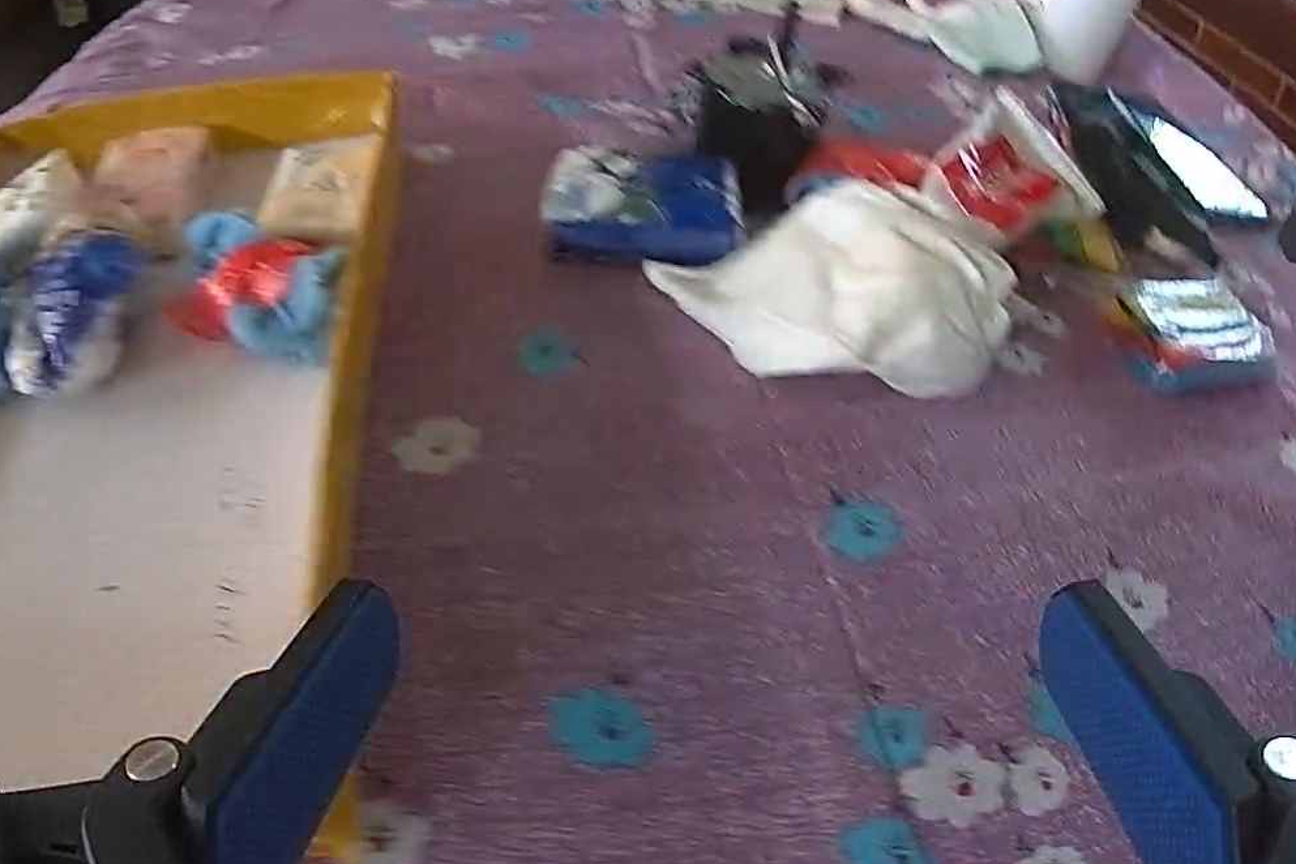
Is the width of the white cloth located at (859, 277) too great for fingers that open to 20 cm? No.
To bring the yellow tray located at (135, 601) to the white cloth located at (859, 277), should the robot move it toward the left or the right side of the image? Right.
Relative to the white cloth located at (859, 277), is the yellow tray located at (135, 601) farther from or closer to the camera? Closer.
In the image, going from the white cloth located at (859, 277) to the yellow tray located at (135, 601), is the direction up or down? Down.
